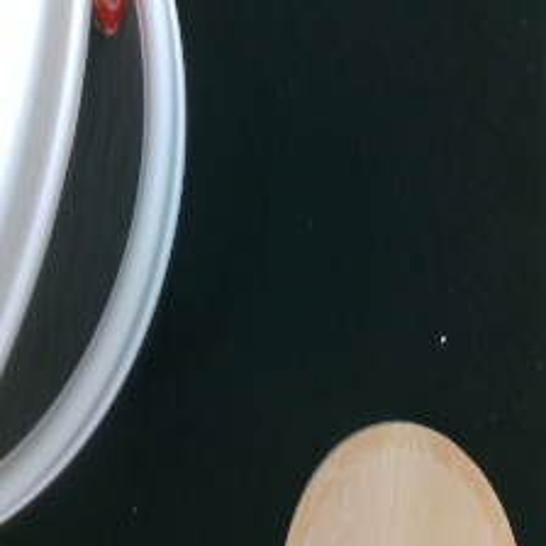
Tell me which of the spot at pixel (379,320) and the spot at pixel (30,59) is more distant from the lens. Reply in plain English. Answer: That would be the spot at pixel (379,320).
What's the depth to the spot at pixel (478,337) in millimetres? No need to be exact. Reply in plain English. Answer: Approximately 350mm.
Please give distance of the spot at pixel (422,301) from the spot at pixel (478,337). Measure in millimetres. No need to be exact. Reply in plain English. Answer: My estimate is 35mm.
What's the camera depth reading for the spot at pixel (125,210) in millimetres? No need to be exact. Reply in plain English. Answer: The camera is 344mm from the spot at pixel (125,210).
